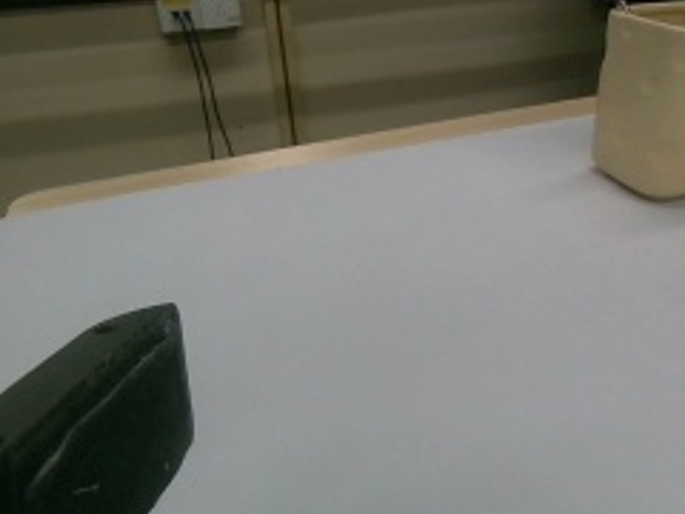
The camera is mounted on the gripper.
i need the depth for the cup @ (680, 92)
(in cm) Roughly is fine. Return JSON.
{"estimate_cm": 34}
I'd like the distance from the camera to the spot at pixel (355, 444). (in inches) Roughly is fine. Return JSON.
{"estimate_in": 9}
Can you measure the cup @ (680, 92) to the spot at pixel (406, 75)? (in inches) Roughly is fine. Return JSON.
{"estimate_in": 54}
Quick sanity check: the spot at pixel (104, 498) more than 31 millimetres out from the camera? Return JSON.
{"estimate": true}
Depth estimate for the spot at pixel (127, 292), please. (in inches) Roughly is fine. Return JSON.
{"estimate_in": 14}
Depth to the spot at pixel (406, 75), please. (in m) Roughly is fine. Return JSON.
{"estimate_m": 1.65}
